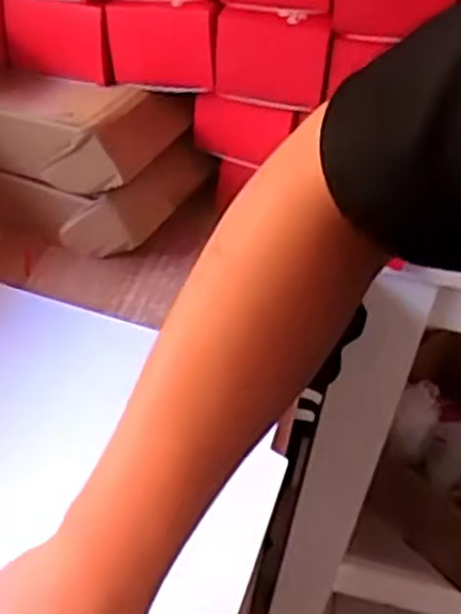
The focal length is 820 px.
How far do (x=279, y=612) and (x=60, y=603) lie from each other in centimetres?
96.0

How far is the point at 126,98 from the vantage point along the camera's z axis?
0.681m

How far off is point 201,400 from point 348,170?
0.120 meters

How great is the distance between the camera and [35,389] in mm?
648

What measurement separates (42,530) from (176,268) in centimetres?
26.0

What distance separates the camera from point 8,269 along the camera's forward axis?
2.523ft

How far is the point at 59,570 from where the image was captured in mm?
351

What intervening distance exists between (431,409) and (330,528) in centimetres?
24.5

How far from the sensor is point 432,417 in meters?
1.261

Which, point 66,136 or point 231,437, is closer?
point 231,437

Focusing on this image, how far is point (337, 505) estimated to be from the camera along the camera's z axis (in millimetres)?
1173

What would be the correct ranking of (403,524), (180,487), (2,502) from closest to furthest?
(180,487) < (2,502) < (403,524)

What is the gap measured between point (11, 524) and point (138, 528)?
11.61 inches

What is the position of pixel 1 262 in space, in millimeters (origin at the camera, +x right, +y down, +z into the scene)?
(-217, -42, 768)

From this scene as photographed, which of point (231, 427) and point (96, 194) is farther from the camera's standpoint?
point (96, 194)

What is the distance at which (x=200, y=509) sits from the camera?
1.223 feet

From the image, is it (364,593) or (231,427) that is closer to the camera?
(231,427)

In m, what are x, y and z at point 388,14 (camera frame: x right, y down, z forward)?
(0.120, -0.221, 0.620)

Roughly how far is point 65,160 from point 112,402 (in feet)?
0.641

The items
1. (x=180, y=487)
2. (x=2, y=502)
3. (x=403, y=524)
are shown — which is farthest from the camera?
(x=403, y=524)

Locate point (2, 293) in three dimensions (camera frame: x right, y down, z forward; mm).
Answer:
(-187, -11, 664)

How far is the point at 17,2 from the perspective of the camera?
0.657m

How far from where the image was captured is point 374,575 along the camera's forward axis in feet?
3.921
